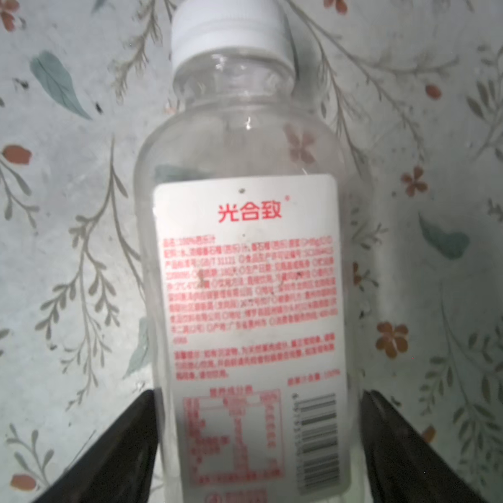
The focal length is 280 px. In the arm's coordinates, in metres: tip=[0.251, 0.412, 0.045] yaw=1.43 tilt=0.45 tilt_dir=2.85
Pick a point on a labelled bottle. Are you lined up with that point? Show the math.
Labelled bottle: pixel (250, 184)
Going straight down, the gripper lands at: (259, 406)
Gap right in the picture ≈ -0.003 m
Gap up in the picture ≈ 0.066 m
Picture right, in the arm's axes = (cos(yaw), sin(yaw)) = (cos(1.43), sin(1.43)) = (0.140, 0.990)
Picture up, in the arm's axes = (-sin(yaw), cos(yaw)) = (-0.990, 0.140)
Move = gap right * picture right + gap up * picture up = -0.003 * (0.140, 0.990) + 0.066 * (-0.990, 0.140) = (-0.066, 0.006) m
Target = tip + move = (0.251, 0.412) + (-0.066, 0.006) = (0.185, 0.418) m
Distance to move = sqrt((-0.066)^2 + 0.006^2) = 0.066 m
Lined up (within 0.02 m)? 0.066 >= 0.02, so no
